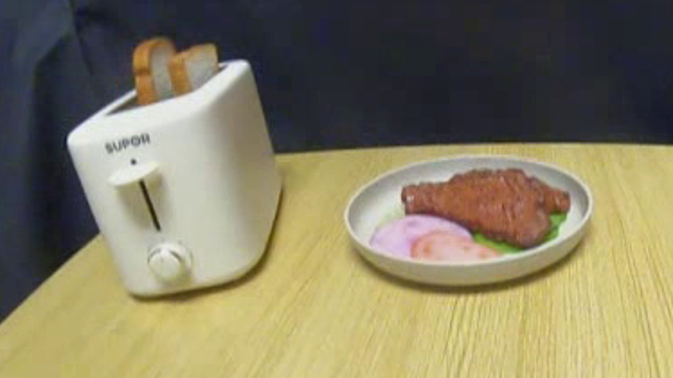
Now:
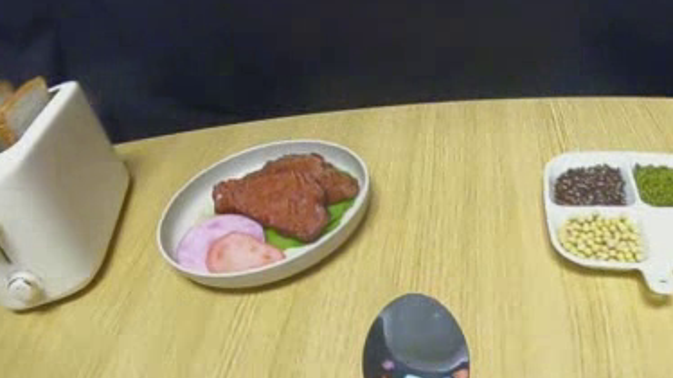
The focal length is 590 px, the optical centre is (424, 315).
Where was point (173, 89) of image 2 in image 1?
[315, 111]
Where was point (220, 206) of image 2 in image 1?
[412, 207]
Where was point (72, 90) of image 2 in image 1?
[243, 68]
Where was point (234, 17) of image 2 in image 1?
[399, 39]
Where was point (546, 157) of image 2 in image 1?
out of view
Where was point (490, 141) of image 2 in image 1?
out of view
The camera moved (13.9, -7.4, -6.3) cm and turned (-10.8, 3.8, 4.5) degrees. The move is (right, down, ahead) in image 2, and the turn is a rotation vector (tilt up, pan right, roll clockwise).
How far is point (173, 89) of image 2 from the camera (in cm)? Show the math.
In image 1: (315, 111)
Lens distortion: too large to triangulate
Depth ≈ 76.6 cm
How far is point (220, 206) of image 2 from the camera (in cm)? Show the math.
In image 1: (412, 207)
Lens distortion: too large to triangulate
Depth ≈ 51.7 cm
